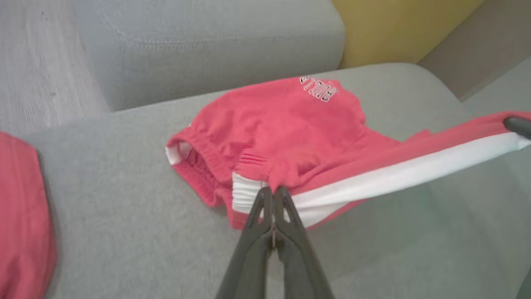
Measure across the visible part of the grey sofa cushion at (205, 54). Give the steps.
Real size ≈ 56.6 cm
Edges: (89, 54), (341, 54)
Size in pixels = 341 − 89 = 252 px
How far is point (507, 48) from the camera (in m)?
0.566
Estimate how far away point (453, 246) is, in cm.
30.9
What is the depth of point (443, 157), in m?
0.174
